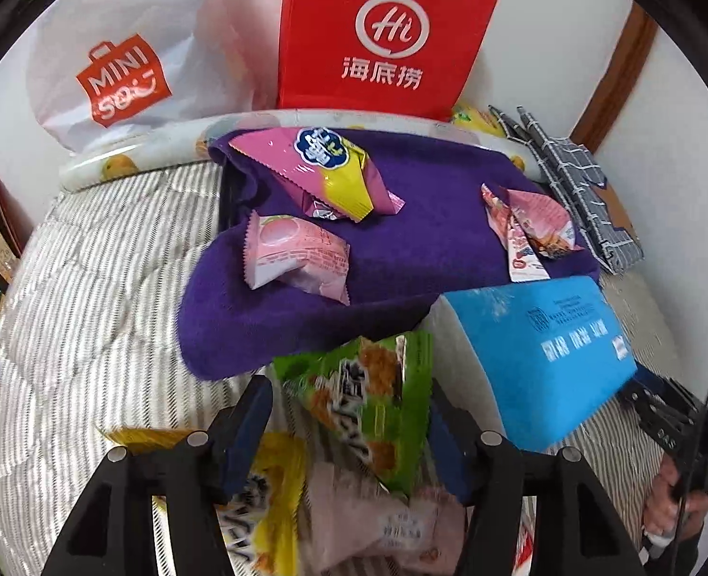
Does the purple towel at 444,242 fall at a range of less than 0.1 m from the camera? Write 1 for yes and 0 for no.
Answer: 0
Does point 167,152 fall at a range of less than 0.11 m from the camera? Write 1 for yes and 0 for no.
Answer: 0
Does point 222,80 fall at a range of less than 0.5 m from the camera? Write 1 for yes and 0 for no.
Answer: 1
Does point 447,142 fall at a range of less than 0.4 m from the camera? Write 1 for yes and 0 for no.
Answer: 1
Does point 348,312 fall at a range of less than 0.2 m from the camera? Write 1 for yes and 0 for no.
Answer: 1
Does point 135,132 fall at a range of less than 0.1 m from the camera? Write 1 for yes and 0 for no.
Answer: 0
